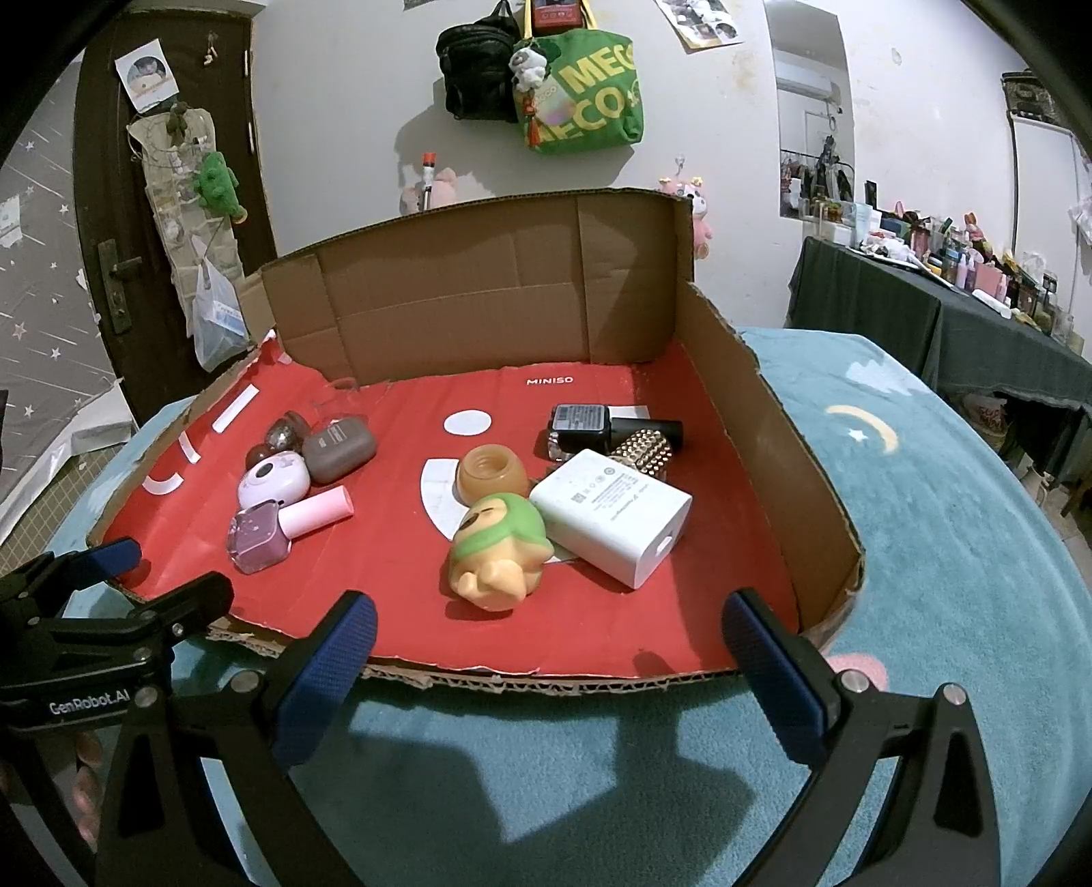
[request] where is the studded gold cylinder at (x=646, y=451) relative to the camera? answer as x, y, z in cm, using x forward, y right, z up.
[reply] (20.3, 4.9, 1.1)
